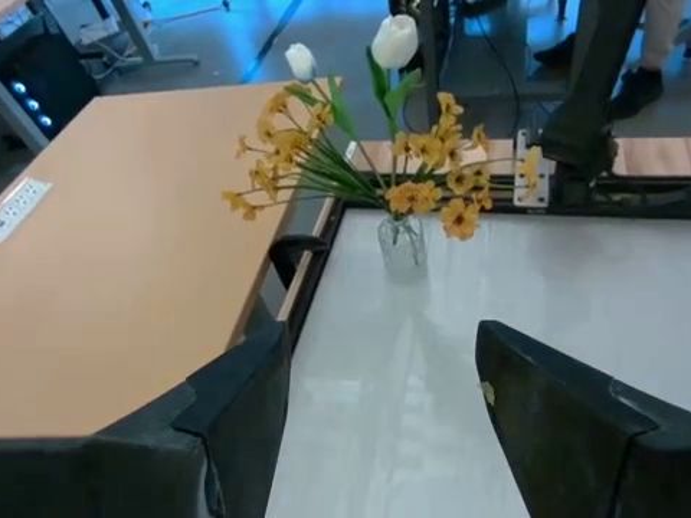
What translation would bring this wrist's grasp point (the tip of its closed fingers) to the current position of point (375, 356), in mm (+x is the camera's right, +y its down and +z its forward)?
(31, 113, 527)

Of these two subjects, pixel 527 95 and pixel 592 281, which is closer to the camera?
pixel 592 281

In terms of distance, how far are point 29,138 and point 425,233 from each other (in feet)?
9.23

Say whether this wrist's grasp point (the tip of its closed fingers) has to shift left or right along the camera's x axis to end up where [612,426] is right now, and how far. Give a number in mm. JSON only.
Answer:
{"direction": "right", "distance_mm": 26}

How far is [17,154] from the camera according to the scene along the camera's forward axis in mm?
3072

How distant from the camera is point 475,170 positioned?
1.598ft

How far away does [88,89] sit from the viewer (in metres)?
3.35

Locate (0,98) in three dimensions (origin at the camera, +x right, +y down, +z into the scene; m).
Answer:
(-1.850, -0.861, 2.458)

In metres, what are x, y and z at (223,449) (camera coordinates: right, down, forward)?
(-0.017, 0.027, 0.065)

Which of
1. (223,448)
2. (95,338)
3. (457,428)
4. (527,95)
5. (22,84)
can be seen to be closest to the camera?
(223,448)

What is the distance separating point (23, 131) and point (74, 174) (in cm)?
204.9

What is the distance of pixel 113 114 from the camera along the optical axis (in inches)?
48.67

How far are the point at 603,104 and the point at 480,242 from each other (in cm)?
24.9

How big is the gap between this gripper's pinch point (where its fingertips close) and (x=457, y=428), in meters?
0.49

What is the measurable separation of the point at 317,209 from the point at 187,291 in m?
0.28

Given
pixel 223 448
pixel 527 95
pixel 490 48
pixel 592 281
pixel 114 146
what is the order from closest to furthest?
1. pixel 223 448
2. pixel 592 281
3. pixel 114 146
4. pixel 527 95
5. pixel 490 48

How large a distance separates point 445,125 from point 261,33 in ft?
11.57

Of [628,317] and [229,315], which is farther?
[229,315]

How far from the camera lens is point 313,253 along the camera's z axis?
29.93 inches

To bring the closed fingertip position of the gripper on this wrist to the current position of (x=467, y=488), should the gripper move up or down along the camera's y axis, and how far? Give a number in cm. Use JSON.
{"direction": "down", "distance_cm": 23.1}

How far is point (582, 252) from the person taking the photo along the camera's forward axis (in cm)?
67.8

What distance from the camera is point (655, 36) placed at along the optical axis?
6.874ft

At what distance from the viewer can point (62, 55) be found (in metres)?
3.17

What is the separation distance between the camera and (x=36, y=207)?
1007mm

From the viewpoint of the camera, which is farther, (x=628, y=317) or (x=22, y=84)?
(x=22, y=84)

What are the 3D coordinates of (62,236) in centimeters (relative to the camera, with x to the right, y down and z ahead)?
(-56.6, -4.5, 92.0)
